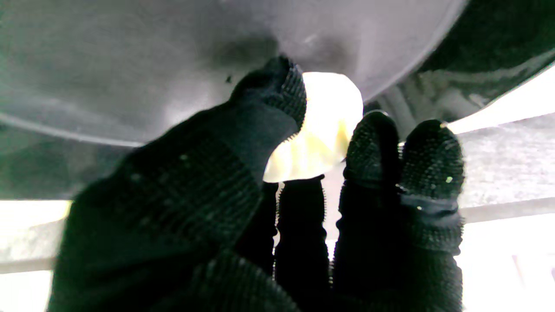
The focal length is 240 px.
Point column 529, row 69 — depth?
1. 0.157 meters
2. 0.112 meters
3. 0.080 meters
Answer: 3
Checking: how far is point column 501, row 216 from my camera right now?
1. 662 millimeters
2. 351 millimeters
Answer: 2
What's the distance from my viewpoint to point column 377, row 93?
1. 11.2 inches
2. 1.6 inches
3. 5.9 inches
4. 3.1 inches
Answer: 3
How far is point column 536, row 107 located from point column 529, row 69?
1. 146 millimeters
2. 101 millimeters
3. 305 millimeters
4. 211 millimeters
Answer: 3
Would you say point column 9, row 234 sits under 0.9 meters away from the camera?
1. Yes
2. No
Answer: 1
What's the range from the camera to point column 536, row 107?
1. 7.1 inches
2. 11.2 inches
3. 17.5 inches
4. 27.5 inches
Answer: 2
